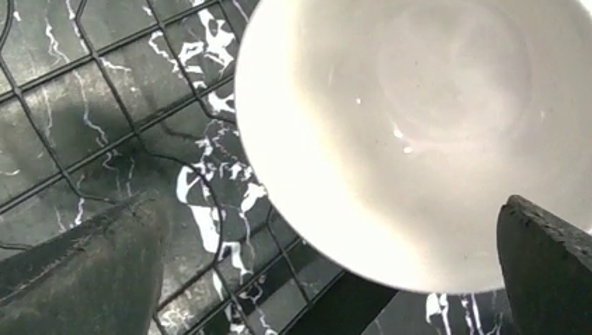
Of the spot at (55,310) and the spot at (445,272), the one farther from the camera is the spot at (445,272).
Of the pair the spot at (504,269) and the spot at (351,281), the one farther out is the spot at (351,281).
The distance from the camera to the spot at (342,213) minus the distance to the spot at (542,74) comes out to 32 mm.
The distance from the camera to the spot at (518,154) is 184 mm.
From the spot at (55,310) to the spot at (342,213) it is 122 mm.
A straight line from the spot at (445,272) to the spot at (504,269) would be 53 mm long.
